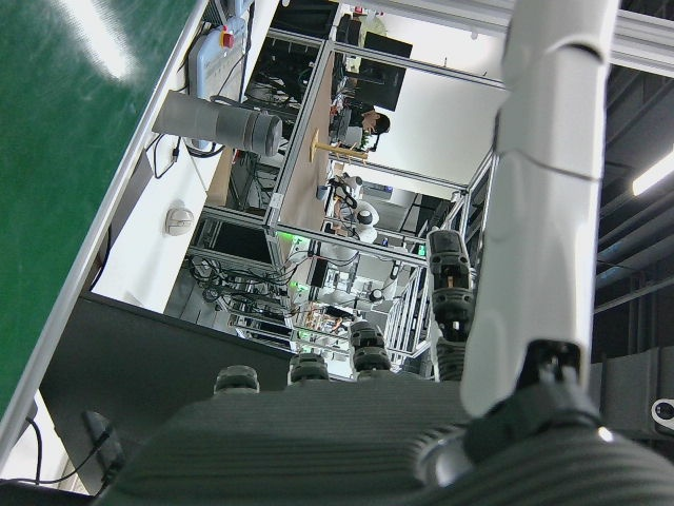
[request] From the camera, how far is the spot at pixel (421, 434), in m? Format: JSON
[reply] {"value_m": 0.081}
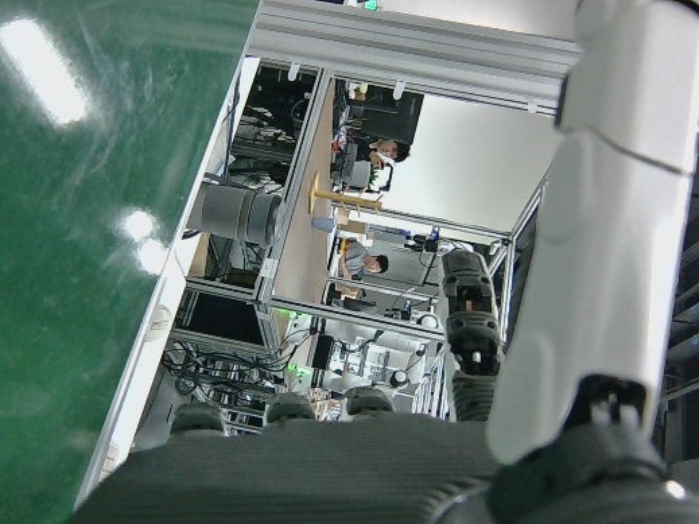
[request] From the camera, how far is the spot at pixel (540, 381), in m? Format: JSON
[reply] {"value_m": 0.074}
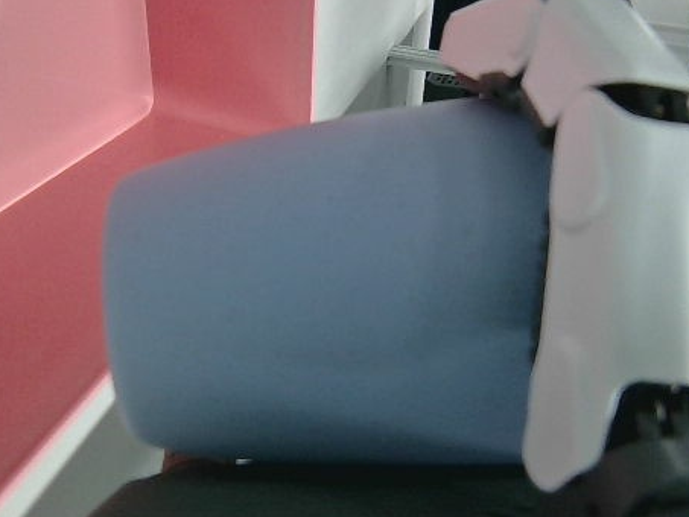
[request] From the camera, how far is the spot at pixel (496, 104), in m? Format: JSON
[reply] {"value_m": 0.105}
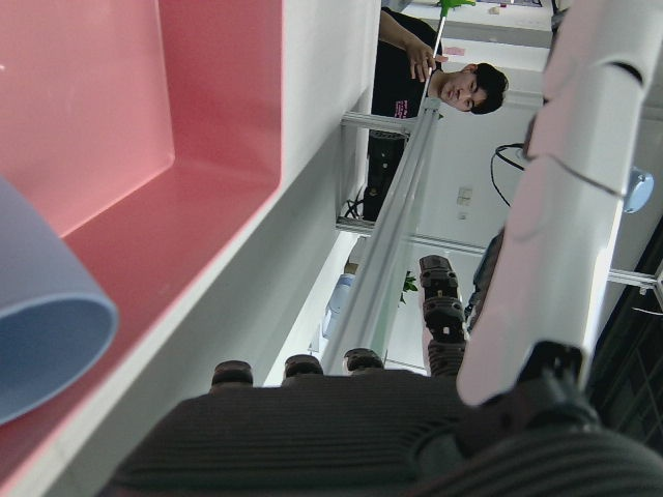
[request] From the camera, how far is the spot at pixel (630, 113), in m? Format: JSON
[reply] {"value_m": 0.081}
